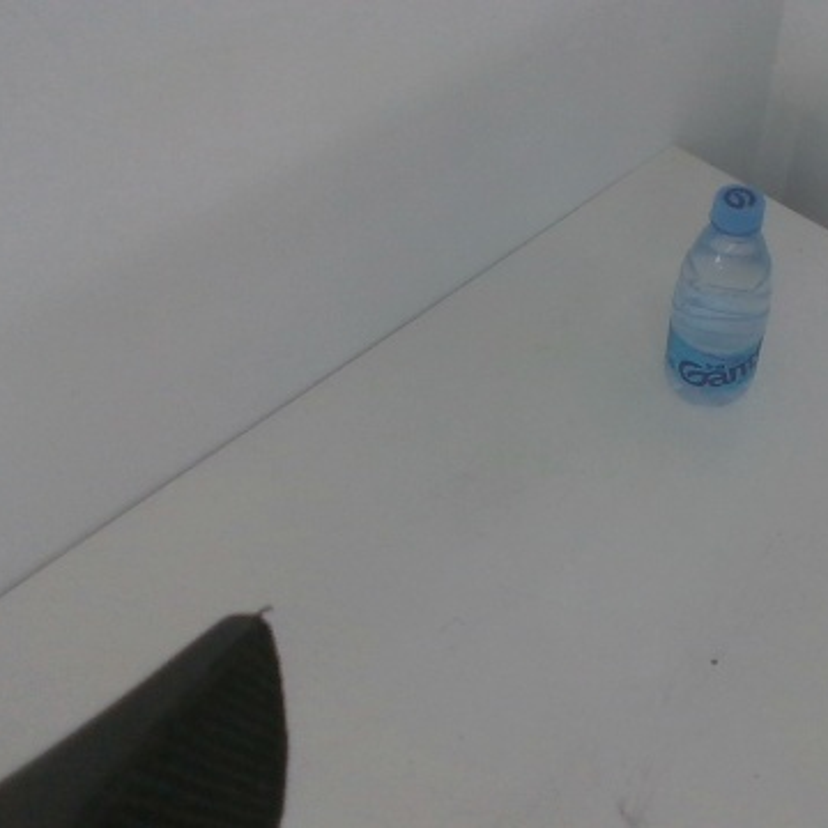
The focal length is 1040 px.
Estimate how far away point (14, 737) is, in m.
0.595
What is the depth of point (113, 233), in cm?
56.3
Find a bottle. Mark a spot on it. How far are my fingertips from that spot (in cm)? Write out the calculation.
Where the fingertips would meet: pixel (598, 686), depth ~ 11.9 cm
Bottle: pixel (721, 300), depth ~ 64.2 cm
Forward = object depth - fingertip depth = 64.2 - 11.9 = 52.3 cm
Right of the fingertips ~ 9.3 cm
Down from the fingertips ~ -10.2 cm
Distance = sqrt(forward**2 + right**2 + down**2) = sqrt(52.3**2 + 9.3**2 + (-10.2)**2) = 54.1 cm
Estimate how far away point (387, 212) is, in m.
0.715
